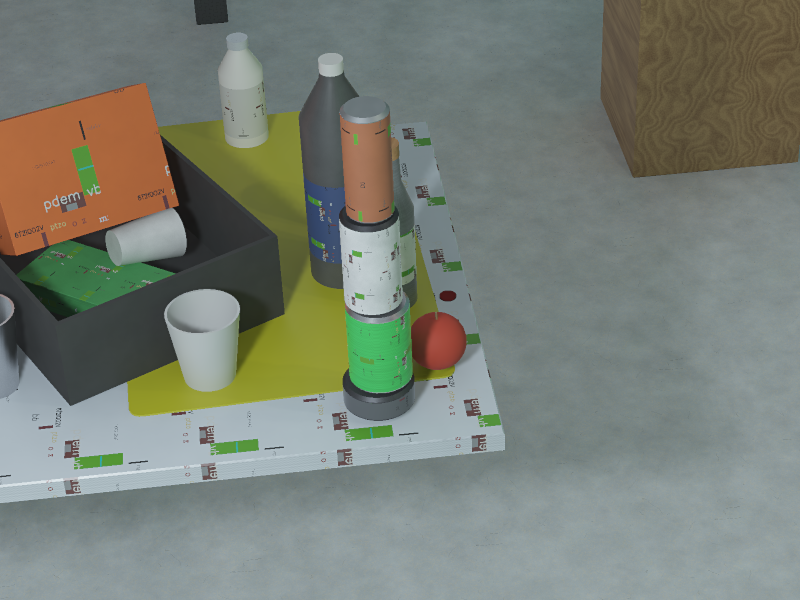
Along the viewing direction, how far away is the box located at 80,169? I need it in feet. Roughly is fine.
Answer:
Approximately 7 feet
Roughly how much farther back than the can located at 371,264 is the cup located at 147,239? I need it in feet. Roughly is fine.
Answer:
Approximately 1 foot
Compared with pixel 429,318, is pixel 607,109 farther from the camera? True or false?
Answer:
True
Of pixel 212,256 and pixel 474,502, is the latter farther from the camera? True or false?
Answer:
True
